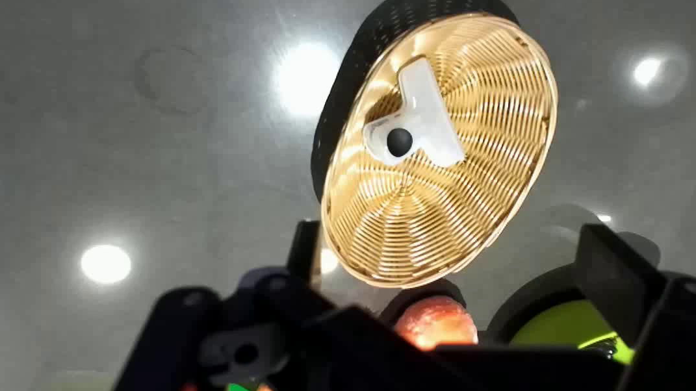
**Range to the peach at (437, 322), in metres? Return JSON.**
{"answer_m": 0.442}

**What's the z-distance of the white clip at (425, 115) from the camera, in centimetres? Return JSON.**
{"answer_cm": 36.0}

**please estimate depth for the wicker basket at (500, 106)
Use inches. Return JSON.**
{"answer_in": 15.1}

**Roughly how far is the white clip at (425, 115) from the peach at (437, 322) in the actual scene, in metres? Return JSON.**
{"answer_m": 0.198}

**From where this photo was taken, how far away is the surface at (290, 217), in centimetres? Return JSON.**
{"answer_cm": 42.5}

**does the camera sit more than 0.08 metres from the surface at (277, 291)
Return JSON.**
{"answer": true}

